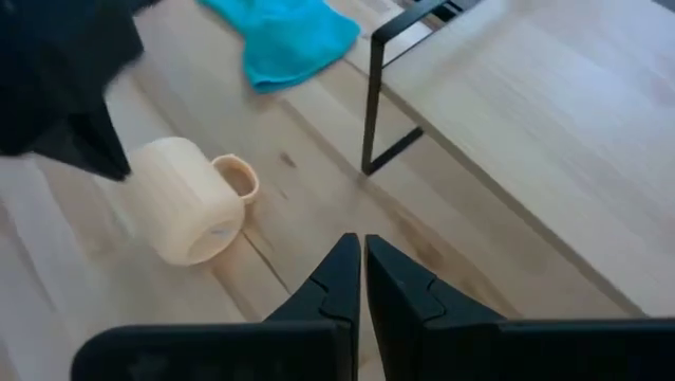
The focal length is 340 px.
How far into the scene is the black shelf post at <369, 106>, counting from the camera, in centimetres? 25.8 cm
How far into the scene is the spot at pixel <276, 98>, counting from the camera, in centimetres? 40.7 cm
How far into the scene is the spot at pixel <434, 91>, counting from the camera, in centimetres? 22.3 cm
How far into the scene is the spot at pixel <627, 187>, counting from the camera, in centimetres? 19.3 cm
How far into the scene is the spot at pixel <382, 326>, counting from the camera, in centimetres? 8.6 cm
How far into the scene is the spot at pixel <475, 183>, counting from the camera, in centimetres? 35.6 cm
